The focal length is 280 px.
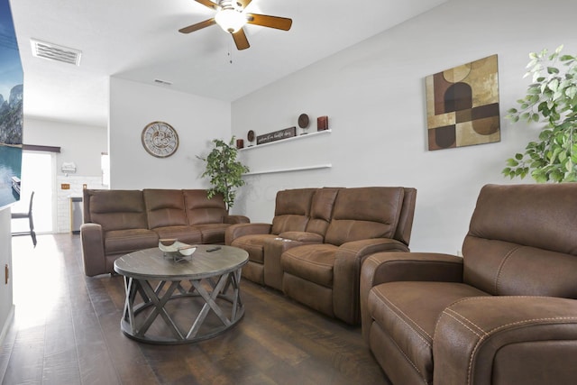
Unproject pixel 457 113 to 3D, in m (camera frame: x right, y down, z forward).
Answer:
(1.50, -0.71, 2.47)

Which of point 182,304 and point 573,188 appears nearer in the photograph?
point 573,188

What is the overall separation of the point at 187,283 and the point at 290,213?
1384 mm

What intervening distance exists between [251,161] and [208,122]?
3.96 feet

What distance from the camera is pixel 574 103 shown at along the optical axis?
1.56m

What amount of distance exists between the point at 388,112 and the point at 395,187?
1.01 metres

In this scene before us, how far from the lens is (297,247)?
101 inches

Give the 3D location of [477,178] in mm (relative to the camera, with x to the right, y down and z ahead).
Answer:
(1605, -115, 2357)

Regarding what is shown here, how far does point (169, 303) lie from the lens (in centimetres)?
242

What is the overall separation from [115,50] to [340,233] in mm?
3464

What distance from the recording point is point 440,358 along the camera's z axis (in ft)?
2.94

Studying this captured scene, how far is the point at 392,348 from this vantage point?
1276mm

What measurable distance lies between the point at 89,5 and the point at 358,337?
3624 millimetres

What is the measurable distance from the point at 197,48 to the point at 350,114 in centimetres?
203

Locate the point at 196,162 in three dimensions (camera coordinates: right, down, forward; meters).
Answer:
(-1.70, -0.55, 5.10)

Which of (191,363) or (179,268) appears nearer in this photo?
(191,363)

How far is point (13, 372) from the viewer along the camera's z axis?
1.50 meters

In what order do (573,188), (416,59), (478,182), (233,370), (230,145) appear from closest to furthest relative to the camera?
(573,188) → (233,370) → (478,182) → (416,59) → (230,145)

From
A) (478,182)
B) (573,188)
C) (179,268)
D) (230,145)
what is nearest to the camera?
(573,188)

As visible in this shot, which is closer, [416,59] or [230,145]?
[416,59]

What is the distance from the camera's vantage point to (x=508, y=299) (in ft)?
2.94

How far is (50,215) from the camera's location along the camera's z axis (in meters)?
6.87

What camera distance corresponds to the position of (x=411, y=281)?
5.03 feet
